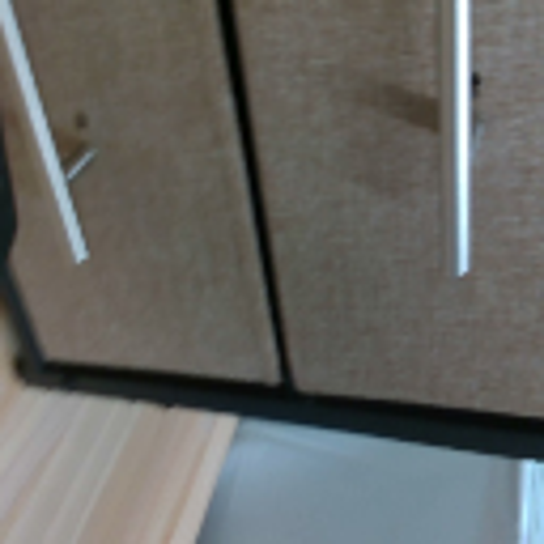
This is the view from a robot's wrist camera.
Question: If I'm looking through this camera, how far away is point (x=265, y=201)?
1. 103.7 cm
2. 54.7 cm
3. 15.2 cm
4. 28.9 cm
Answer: 4.

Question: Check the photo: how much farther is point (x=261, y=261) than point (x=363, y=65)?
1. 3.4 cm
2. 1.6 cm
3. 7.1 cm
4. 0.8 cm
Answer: 3.

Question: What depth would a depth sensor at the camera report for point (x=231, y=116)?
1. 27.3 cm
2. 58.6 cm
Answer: 1.

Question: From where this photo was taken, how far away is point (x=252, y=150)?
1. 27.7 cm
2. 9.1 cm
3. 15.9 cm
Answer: 1.

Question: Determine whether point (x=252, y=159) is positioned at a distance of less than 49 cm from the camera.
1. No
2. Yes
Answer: 2.

